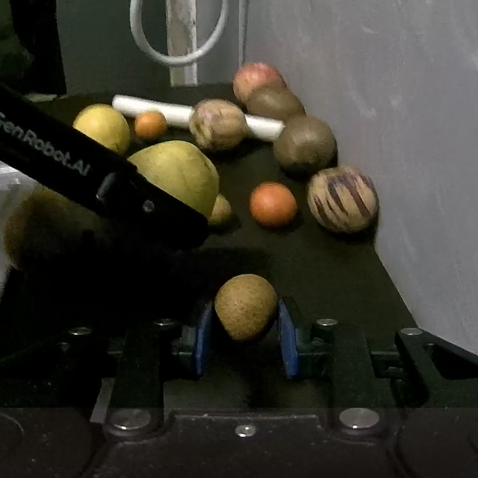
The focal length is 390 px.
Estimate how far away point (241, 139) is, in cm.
37.7
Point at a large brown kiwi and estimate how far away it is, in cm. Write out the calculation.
Pixel: (306, 144)
Opposite edges: (290, 173), (321, 120)
Span in the image = √((321 − 290)² + (173 − 120)²) = 61 px
Actual span ≈ 5.4 cm
Depth = focal length × actual span / span in the image = 390 × 5.4 / 61 = 34.5 cm
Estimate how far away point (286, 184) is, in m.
0.35
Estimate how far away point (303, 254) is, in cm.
27.5
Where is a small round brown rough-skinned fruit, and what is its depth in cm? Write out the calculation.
Pixel: (245, 301)
Opposite edges: (221, 322), (273, 288)
Span in the image = √((273 − 221)² + (322 − 288)²) = 62 px
Actual span ≈ 2.3 cm
Depth = focal length × actual span / span in the image = 390 × 2.3 / 62 = 14.5 cm
